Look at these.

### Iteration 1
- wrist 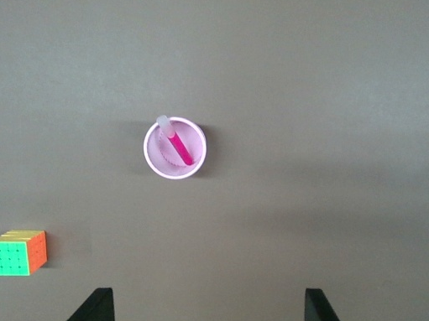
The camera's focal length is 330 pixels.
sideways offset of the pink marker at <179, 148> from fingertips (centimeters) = 6 to the left
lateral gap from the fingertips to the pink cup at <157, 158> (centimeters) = 11 to the left
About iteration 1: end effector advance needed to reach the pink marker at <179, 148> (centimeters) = 33

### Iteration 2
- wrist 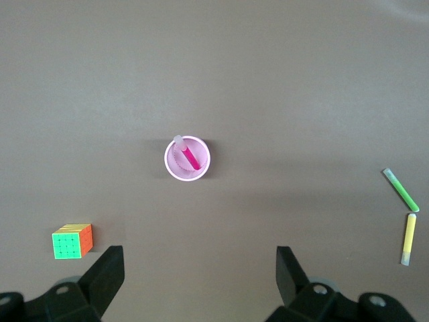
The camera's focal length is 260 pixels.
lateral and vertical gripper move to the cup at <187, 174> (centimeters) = 5 to the left, then 0 up
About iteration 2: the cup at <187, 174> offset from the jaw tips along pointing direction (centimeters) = 40
